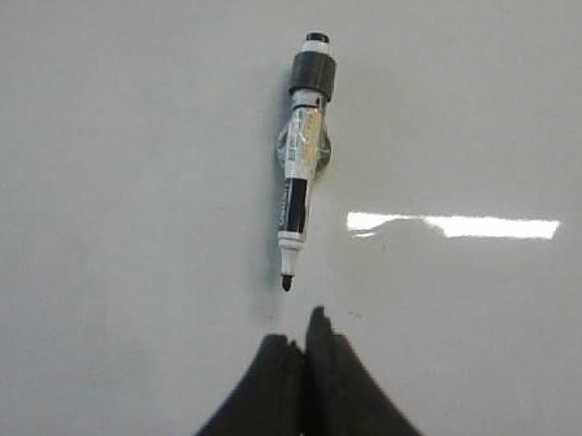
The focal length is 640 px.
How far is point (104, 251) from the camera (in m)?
0.356
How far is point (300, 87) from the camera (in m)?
0.336
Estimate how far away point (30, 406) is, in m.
0.351
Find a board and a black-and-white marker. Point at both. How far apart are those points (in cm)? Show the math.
Board: at (48, 147), depth: about 36.0 cm
Black-and-white marker: at (303, 161), depth: about 33.4 cm
Gap in the image plane: about 14.3 cm
Depth gap = 36.0 - 33.4 = 2.6 cm
Total distance = sqrt(gap in the image plane^2 + depth gap^2) = sqrt(14.3^2 + 2.6^2) = 14.5 cm
